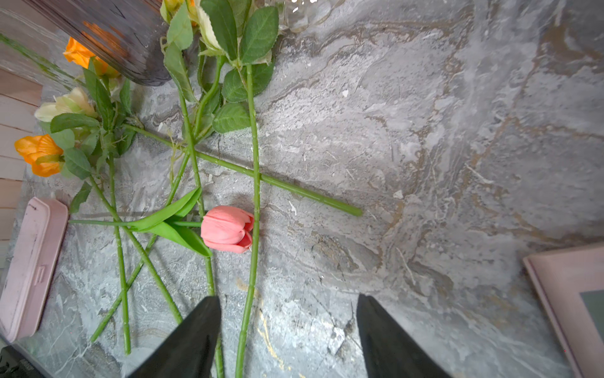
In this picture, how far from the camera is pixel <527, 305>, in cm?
Depth: 11.4 cm.
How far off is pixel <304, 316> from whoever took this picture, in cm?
Depth: 16.5 cm.
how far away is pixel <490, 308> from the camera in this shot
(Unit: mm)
Its depth is about 120 mm.
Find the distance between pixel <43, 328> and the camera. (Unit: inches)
I'd say 13.5 in.
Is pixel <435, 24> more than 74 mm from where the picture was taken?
Yes
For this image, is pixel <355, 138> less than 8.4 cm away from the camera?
No
